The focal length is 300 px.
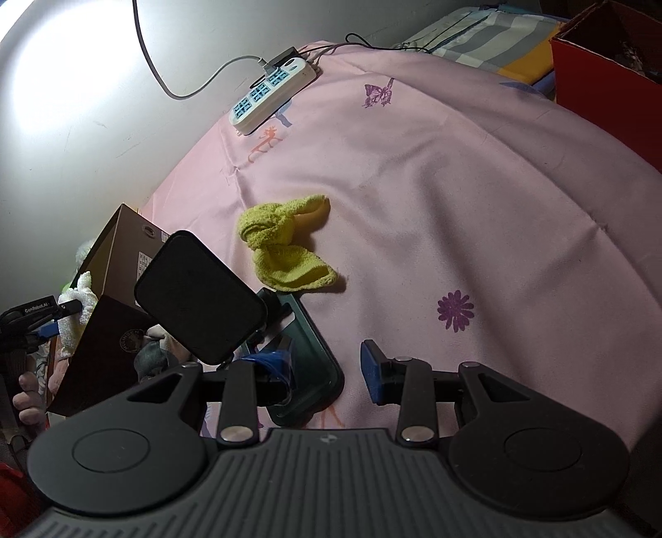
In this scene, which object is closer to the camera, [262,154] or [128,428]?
[128,428]

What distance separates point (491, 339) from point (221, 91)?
69.2 centimetres

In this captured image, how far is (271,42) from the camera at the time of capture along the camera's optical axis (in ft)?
1.80

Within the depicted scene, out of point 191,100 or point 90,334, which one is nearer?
point 90,334

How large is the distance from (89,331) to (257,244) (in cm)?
23.0

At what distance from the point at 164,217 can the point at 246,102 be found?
27.2 centimetres

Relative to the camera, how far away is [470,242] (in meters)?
0.20

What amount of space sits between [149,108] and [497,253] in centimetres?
69.8

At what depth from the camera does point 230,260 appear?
341mm

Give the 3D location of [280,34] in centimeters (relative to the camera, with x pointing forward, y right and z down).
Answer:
(54.2, -11.1, -52.9)

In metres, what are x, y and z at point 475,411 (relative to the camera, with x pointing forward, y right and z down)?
(0.063, 0.035, 0.034)

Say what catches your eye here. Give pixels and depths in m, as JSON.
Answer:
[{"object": "pink sheet", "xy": [476, 186], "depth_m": 0.218}, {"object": "knotted yellow towel", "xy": [286, 244], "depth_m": 0.282}, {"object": "dark flat panel", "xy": [199, 298], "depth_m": 0.196}]

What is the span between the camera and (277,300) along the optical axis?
268mm

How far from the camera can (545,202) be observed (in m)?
0.18

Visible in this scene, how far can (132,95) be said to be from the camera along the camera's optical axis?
1.589 ft

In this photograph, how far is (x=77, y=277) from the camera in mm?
421

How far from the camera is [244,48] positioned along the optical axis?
1.748 feet

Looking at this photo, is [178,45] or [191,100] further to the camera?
[191,100]
